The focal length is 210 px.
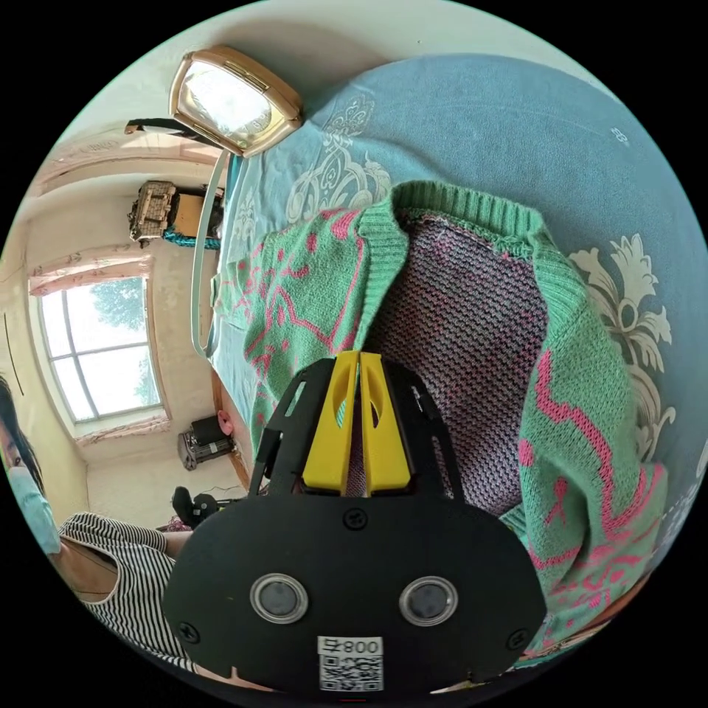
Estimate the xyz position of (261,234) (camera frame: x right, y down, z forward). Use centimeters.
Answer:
(-22.3, -29.1, 40.0)

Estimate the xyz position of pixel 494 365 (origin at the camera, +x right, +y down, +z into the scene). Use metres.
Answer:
(0.114, 0.005, 0.150)

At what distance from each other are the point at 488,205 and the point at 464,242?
0.126 ft

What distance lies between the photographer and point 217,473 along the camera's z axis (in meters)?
3.064

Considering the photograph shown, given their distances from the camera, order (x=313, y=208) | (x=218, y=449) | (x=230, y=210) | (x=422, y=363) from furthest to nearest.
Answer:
1. (x=218, y=449)
2. (x=230, y=210)
3. (x=313, y=208)
4. (x=422, y=363)

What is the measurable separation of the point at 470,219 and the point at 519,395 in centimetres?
15.0

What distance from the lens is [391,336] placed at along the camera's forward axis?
211 mm

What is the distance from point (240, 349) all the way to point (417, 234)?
552mm

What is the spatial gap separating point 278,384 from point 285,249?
22.6 centimetres

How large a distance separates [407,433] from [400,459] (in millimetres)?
11

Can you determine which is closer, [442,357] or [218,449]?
[442,357]

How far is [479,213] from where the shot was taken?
0.408 feet

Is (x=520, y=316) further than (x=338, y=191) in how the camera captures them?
No

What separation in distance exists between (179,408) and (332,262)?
4.133m

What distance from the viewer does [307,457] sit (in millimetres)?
66

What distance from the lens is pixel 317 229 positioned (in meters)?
0.226

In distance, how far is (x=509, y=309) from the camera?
0.442 feet

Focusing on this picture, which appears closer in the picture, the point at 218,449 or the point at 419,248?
the point at 419,248

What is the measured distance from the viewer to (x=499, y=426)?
0.149 metres

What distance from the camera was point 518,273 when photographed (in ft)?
0.409

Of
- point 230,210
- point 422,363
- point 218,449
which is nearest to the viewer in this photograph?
point 422,363

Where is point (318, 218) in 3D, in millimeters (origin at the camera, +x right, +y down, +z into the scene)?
(-47, -172, 217)

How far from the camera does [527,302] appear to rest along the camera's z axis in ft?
0.408
